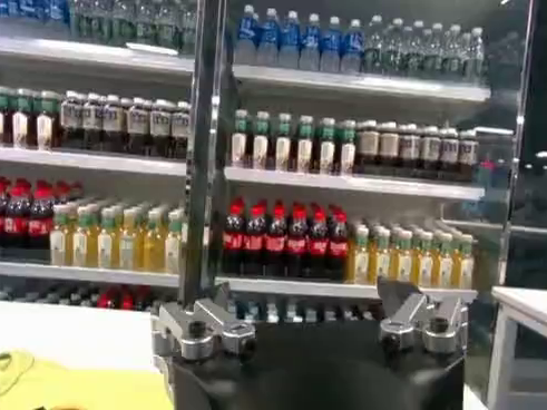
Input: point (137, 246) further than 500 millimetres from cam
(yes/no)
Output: Yes
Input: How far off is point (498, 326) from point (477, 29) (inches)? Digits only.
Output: 40
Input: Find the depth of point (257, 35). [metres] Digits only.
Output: 1.26
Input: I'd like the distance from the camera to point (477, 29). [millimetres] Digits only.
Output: 1281
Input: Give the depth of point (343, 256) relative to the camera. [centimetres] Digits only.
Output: 124
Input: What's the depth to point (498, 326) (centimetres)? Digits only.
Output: 106
